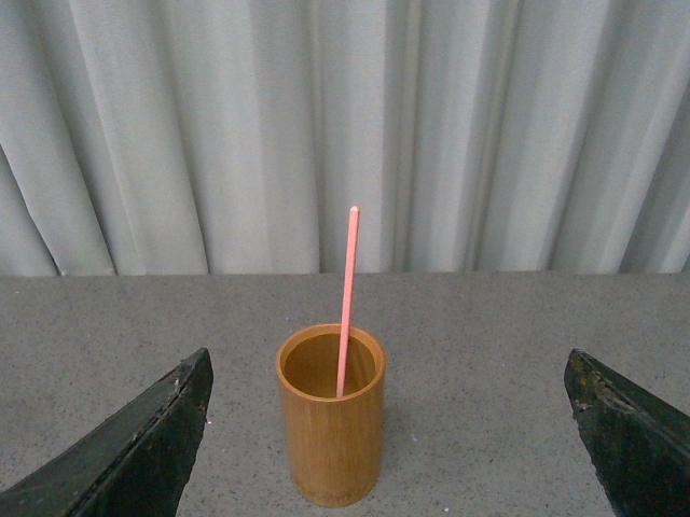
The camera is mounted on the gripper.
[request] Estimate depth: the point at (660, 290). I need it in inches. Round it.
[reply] 24in, roughly.
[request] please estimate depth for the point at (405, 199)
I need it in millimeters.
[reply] I'd estimate 655mm.
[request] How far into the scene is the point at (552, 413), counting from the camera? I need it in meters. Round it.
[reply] The point at (552, 413) sits about 0.43m away.
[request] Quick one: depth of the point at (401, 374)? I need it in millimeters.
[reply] Roughly 477mm from the viewpoint.
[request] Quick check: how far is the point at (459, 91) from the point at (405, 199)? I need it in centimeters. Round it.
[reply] roughly 17cm
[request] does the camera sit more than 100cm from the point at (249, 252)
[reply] No.
